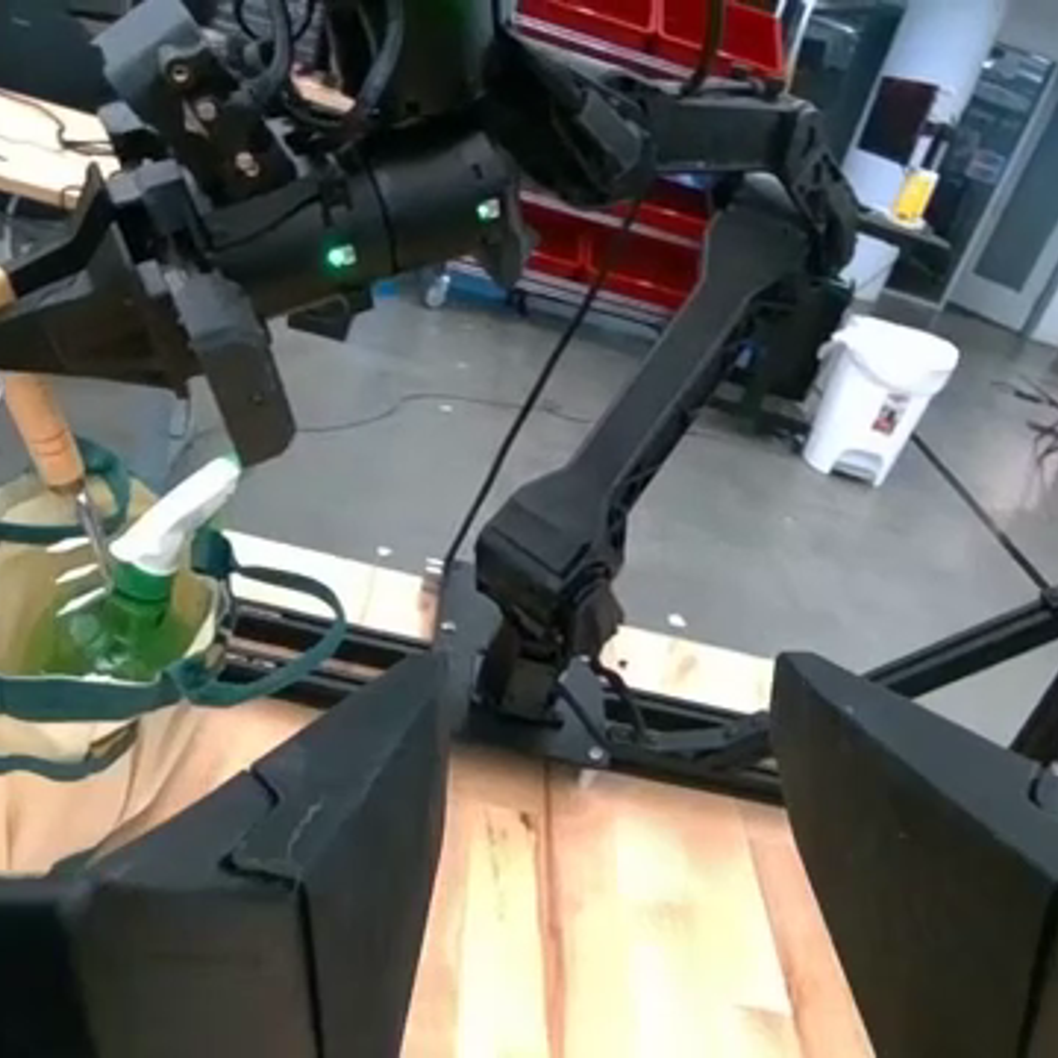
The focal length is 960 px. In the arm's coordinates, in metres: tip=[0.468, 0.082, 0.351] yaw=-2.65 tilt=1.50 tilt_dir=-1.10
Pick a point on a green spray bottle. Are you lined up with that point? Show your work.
Green spray bottle: at (160, 559)
Spot straight below the gripper: below the picture
Gap right in the picture ~ -0.153 m
Gap up in the picture ~ 0.339 m
Picture right, in the arm's axes = (cos(yaw), sin(yaw)) = (cos(-2.65), sin(-2.65)) = (-0.882, -0.472)
Picture up, in the arm's axes = (-sin(yaw), cos(yaw)) = (0.472, -0.882)
Move = gap right * picture right + gap up * picture up = -0.153 * (-0.882, -0.472) + 0.339 * (0.472, -0.882) = (0.295, -0.227) m
Target = tip + move = (0.468, 0.082) + (0.295, -0.227) = (0.763, -0.145) m
Length of the move = sqrt(0.295**2 + (-0.227)**2) = 0.372 m
Lined up (within 0.02 m)? 0.372 >= 0.02, so no
